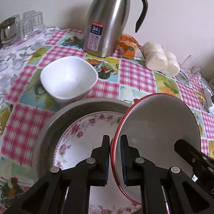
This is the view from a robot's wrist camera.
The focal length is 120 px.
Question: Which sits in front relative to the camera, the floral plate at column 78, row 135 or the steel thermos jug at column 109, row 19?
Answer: The floral plate.

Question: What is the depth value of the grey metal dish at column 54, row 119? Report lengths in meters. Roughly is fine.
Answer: 0.16 m.

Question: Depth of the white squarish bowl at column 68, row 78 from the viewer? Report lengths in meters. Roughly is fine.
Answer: 0.28 m.

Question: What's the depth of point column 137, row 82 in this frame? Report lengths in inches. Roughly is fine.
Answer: 13 in.

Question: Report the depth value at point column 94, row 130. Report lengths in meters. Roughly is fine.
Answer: 0.20 m.

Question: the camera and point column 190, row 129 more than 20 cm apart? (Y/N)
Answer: N.

